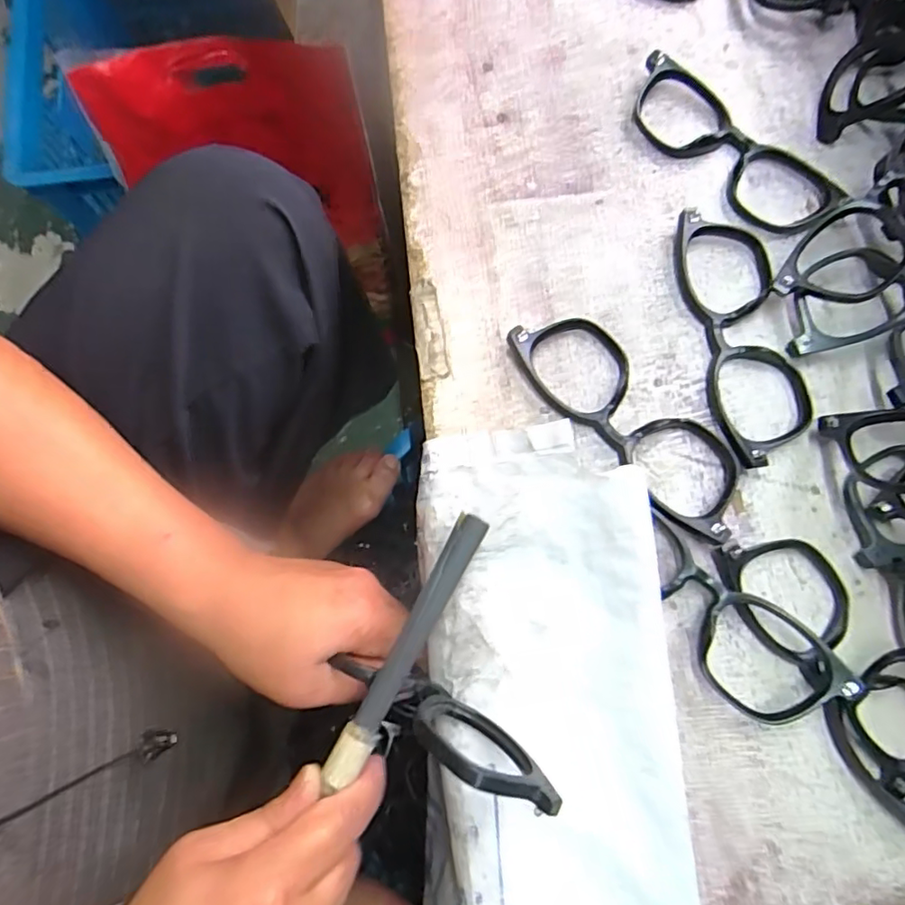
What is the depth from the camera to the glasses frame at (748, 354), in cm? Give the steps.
Edge pixels: (690, 209), (766, 465)
Physical span across the line of sight ≈ 13.8 cm
Apparent span = √((766 − 690)² + (465 − 209)²) = 267 px
Focal length ≈ 590 px
Distance = focal length × physical span / apparent span = 590 × 13.8 / 267 = 30.5 cm
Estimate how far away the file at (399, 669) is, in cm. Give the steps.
Edge pixels: (477, 516), (324, 797)
Physical span across the line of sight ≈ 14.1 cm
Apparent span = √((477 − 324)² + (797 − 516)²) = 320 px
Distance = focal length × physical span / apparent span = 590 × 14.1 / 320 = 26.0 cm
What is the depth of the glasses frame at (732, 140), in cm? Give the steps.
Edge pixels: (645, 61), (836, 207)
Physical span across the line of sight ≈ 13.5 cm
Apparent span = √((836 − 645)² + (207 − 61)²) = 240 px
Distance = focal length × physical span / apparent span = 590 × 13.5 / 240 = 33.2 cm
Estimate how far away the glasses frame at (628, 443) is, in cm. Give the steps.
Edge pixels: (510, 330), (730, 540)
Physical span across the line of sight ≈ 15.2 cm
Apparent span = √((730 − 510)² + (540 − 330)²) = 304 px
Distance = focal length × physical span / apparent span = 590 × 15.2 / 304 = 29.5 cm
